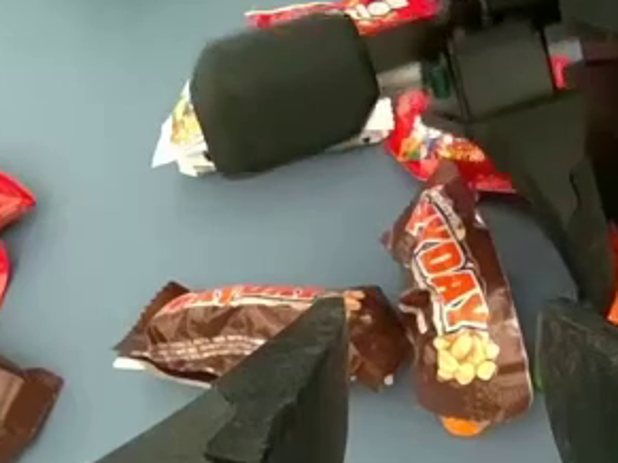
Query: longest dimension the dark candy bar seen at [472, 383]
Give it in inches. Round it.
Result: 3 inches
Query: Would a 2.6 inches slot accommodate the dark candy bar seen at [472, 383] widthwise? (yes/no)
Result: Yes
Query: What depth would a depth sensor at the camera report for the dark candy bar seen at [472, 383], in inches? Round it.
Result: 7 inches
